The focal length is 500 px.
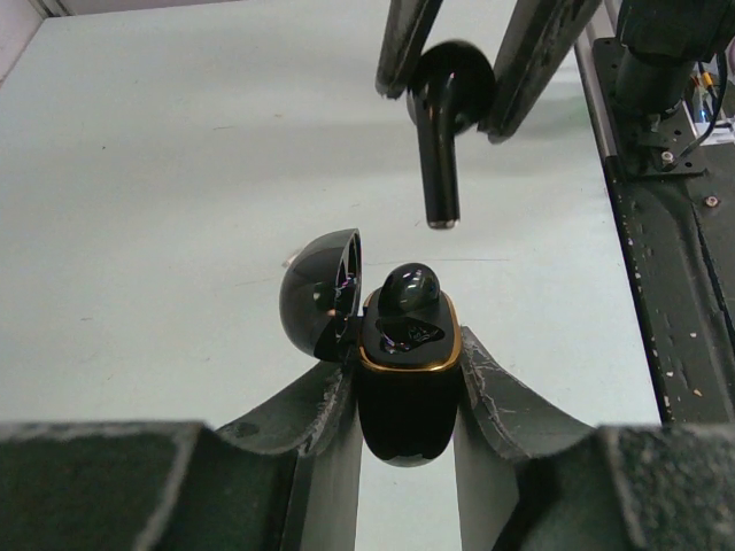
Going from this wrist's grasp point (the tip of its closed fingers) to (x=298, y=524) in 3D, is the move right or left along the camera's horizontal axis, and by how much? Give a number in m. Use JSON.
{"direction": "left", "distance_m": 0.023}

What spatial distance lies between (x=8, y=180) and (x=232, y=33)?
307mm

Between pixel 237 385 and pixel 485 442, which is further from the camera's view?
pixel 237 385

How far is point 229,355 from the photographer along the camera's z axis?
414mm

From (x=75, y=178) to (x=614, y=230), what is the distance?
0.547 meters

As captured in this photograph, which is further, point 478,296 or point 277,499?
point 478,296

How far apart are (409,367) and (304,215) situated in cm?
38.8

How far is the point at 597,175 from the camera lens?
1.438ft

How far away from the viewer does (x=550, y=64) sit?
7.3 cm

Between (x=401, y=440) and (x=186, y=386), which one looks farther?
(x=186, y=386)

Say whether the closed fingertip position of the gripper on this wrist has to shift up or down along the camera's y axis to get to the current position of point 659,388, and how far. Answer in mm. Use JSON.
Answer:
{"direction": "down", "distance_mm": 62}

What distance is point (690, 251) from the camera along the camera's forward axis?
1.242 ft

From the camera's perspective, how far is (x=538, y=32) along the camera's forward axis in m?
0.069

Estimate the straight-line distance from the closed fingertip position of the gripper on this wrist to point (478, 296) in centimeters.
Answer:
26.2

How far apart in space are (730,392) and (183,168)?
0.531 metres

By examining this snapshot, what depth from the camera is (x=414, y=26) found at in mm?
74

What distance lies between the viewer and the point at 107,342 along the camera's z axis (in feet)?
1.452

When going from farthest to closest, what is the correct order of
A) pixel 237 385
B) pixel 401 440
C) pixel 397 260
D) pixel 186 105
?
pixel 186 105, pixel 397 260, pixel 237 385, pixel 401 440

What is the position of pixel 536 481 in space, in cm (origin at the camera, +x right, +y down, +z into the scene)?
(1.6, 1.9, 4.4)

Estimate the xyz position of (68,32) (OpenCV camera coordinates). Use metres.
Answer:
(-0.405, -0.331, 0.714)

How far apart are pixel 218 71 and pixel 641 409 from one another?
57.5 cm

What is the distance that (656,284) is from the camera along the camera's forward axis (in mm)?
372

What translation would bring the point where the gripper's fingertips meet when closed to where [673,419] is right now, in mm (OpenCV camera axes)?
(199, 81, 173)

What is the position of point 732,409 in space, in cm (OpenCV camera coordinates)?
(25.2, 9.3, 31.5)

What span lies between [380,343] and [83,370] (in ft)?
1.347

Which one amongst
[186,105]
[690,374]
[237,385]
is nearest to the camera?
[690,374]

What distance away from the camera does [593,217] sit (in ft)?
1.366
